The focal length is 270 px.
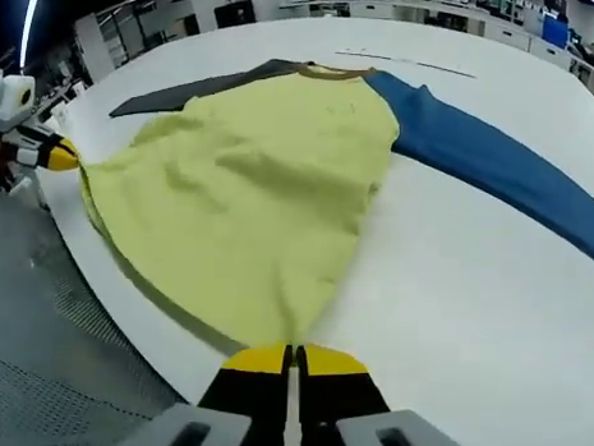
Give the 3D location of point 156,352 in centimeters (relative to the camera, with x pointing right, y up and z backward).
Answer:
(-8.8, -8.3, -14.0)

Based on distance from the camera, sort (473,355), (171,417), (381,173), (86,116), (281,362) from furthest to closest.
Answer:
1. (86,116)
2. (381,173)
3. (473,355)
4. (281,362)
5. (171,417)

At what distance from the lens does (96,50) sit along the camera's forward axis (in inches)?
142.29

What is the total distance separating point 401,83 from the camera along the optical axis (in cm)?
32.6

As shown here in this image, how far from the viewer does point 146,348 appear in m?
0.142

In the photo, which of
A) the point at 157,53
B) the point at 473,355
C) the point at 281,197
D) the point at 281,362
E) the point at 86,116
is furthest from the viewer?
the point at 157,53

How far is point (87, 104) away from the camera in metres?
0.704

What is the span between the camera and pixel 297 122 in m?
0.268

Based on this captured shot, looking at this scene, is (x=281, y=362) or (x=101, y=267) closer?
(x=281, y=362)

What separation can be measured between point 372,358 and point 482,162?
7.92 inches

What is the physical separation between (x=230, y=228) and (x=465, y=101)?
1.137ft

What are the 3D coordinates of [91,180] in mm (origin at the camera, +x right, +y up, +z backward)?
(-252, 51, -258)

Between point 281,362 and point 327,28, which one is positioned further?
point 327,28

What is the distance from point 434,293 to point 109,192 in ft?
1.016

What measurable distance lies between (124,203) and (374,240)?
0.224 metres

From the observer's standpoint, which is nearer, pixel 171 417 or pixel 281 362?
pixel 171 417

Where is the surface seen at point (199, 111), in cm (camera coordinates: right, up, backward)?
(-12.7, 14.6, -31.7)

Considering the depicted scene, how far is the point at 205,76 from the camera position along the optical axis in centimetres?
49.8

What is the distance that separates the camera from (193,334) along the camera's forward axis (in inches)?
5.81

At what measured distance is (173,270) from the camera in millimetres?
164

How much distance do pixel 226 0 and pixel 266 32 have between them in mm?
2105

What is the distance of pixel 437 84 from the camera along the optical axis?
0.330 m

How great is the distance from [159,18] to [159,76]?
569.5 centimetres
